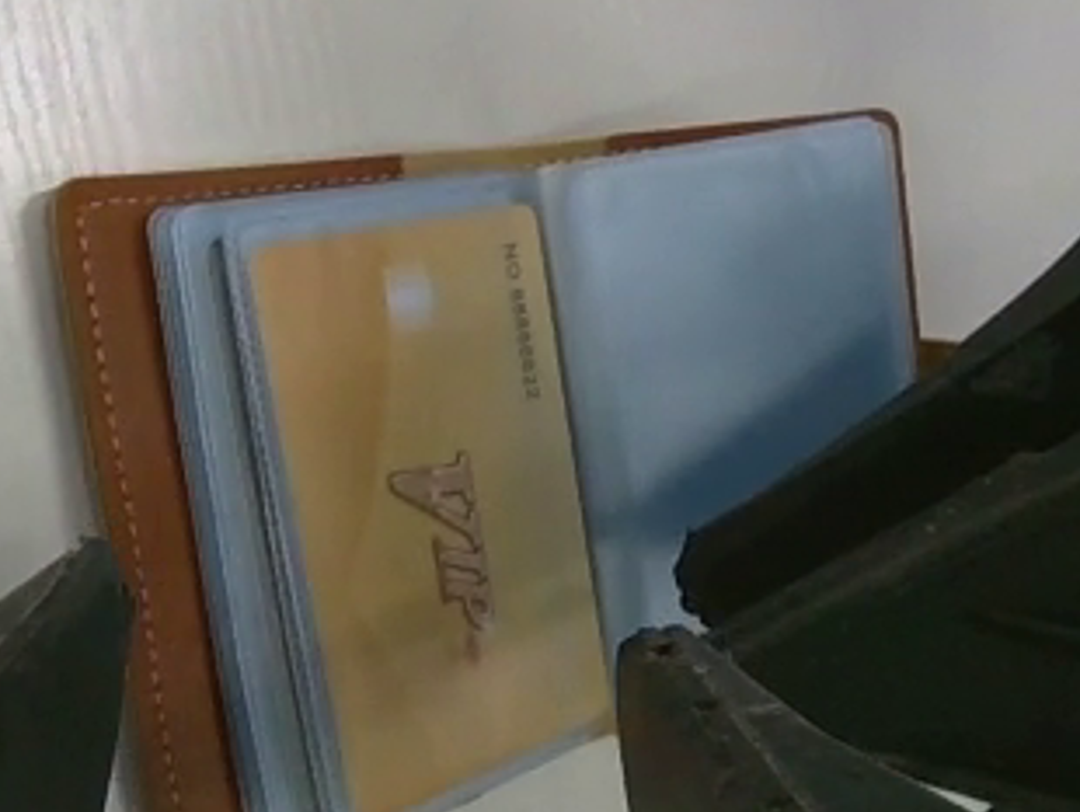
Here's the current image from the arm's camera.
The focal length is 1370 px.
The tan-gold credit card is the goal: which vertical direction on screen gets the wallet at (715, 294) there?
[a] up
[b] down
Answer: b
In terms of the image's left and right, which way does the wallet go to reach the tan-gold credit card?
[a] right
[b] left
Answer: b
